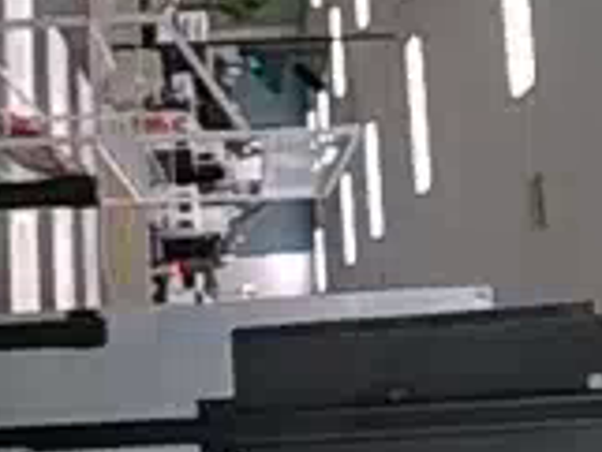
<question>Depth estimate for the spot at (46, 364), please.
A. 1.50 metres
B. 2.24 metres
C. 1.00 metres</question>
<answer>B</answer>
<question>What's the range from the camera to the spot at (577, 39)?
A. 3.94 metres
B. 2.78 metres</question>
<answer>A</answer>
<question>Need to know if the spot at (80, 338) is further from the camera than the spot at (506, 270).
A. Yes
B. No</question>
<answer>B</answer>
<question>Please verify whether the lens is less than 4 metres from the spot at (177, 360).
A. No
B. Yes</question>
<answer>B</answer>
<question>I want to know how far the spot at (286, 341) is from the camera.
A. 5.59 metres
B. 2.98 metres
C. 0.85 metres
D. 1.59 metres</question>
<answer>D</answer>
